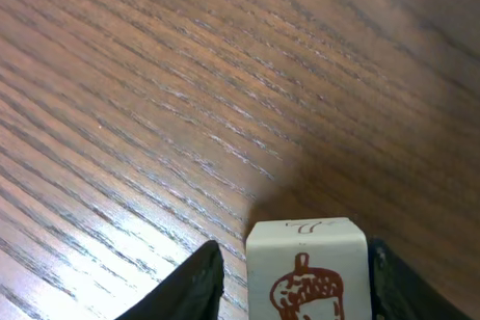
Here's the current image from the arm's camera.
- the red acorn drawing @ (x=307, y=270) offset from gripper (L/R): Right 0.5 centimetres
